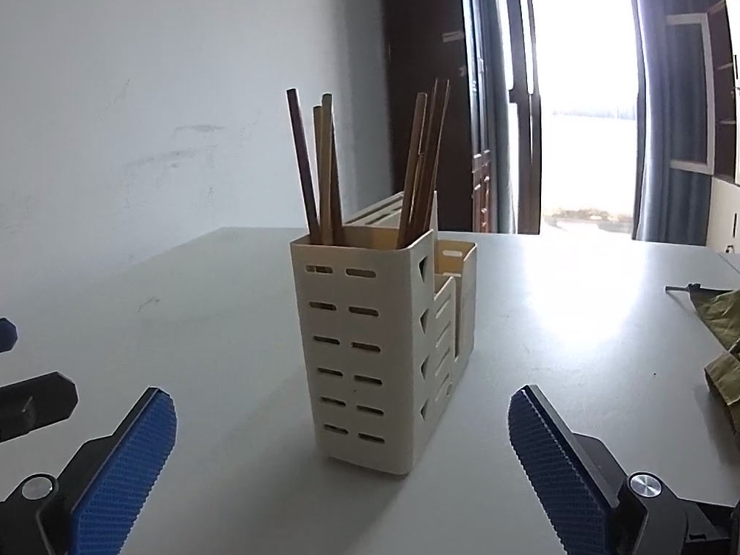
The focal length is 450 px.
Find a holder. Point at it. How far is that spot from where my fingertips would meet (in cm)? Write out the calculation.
Where the fingertips would meet: at (354, 402), depth ≈ 12.9 cm
Holder: at (385, 318), depth ≈ 25.5 cm
Forward = object depth - fingertip depth = 25.5 - 12.9 = 12.6 cm
Right of the fingertips ≈ 1.9 cm
Down from the fingertips ≈ -1.4 cm
Total distance = √(forward² + right² + down²) = √(12.6² + 1.9² + (-1.4)²) = 12.8 cm
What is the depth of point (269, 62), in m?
1.340
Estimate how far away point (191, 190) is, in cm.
111.4
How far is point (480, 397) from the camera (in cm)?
38.0
